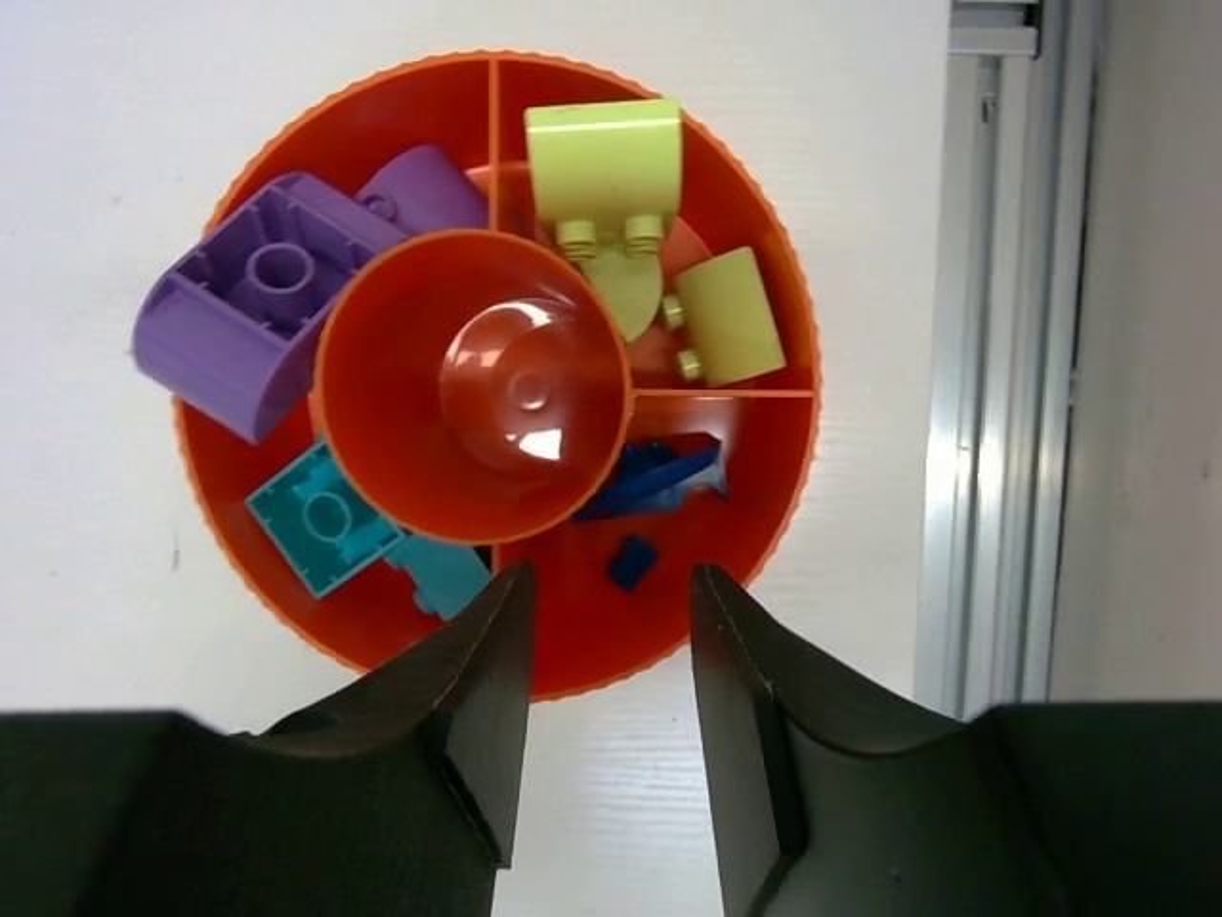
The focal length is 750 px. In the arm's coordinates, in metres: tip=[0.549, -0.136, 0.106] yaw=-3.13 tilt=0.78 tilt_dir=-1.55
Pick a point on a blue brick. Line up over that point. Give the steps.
Blue brick: at (632, 560)
Spot straight below the gripper: (615, 521)
Gap right in the image ≈ 0.005 m
Gap up in the image ≈ -0.011 m
Image right, in the arm's axes = (cos(yaw), sin(yaw)) = (cos(-3.13), sin(-3.13)) = (-1.000, -0.012)
Image up, in the arm's axes = (-sin(yaw), cos(yaw)) = (0.012, -1.000)
Move = gap right * image right + gap up * image up = 0.005 * (-1.000, -0.012) + (-0.011) * (0.012, -1.000) = (-0.005, 0.011) m
New position = tip + move = (0.549, -0.136) + (-0.005, 0.011) = (0.544, -0.125) m
Distance to move = sqrt((-0.005)^2 + 0.011^2) = 0.012 m
Lined up before the move (within 0.02 m)? 0.012 < 0.02, so yes
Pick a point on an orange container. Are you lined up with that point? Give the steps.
Orange container: at (779, 469)
Spot straight below the gripper: (615, 521)
Gap right in the image ≈ 0.041 m
Gap up in the image ≈ 0.019 m
Image right, in the arm's axes = (cos(yaw), sin(yaw)) = (cos(-3.13), sin(-3.13)) = (-1.000, -0.012)
Image up, in the arm's axes = (-sin(yaw), cos(yaw)) = (0.012, -1.000)
Move = gap right * image right + gap up * image up = 0.041 * (-1.000, -0.012) + 0.019 * (0.012, -1.000) = (-0.041, -0.019) m
New position = tip + move = (0.549, -0.136) + (-0.041, -0.019) = (0.508, -0.155) m
Distance to move = sqrt((-0.041)^2 + (-0.019)^2) = 0.045 m
Lined up (within 0.02 m)? 0.045 >= 0.02, so no
